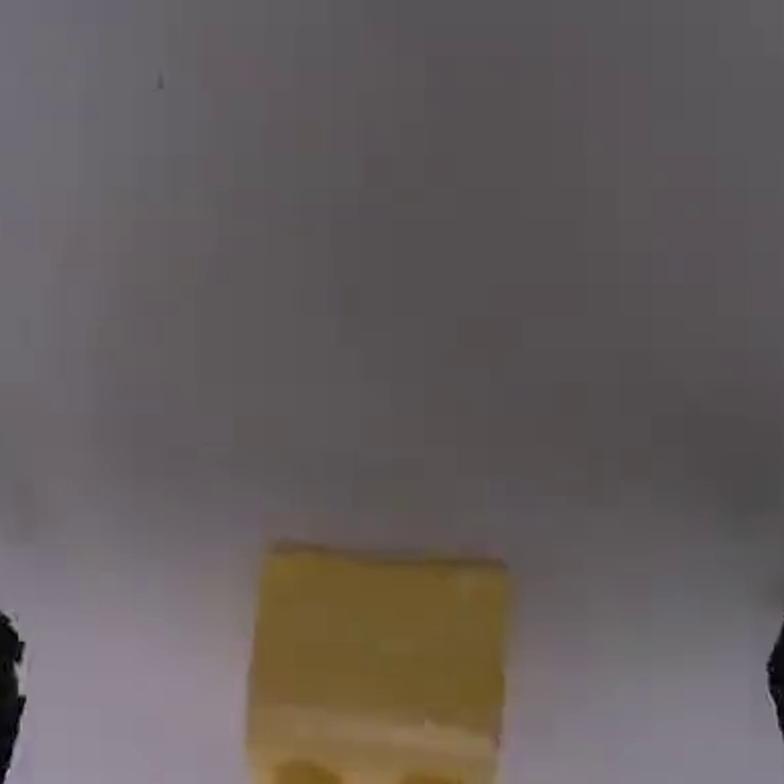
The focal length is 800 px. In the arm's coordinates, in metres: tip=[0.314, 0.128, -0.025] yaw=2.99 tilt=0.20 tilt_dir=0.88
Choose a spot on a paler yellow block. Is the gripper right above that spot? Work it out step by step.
Paler yellow block: at (376, 685)
Spot straight below the gripper: (406, 593)
Gap right in the image ~ -0.003 m
Gap up in the image ~ -0.008 m
Image right, in the arm's axes = (cos(yaw), sin(yaw)) = (cos(2.99), sin(2.99)) = (-0.989, 0.151)
Image up, in the arm's axes = (-sin(yaw), cos(yaw)) = (-0.151, -0.989)
Move = gap right * image right + gap up * image up = -0.003 * (-0.989, 0.151) + (-0.008) * (-0.151, -0.989) = (0.004, 0.007) m
Target = tip + move = (0.314, 0.128) + (0.004, 0.007) = (0.318, 0.135) m
Distance to move = sqrt(0.004**2 + 0.007**2) = 0.008 m
Lined up (within 0.02 m)? 0.008 < 0.02, so yes
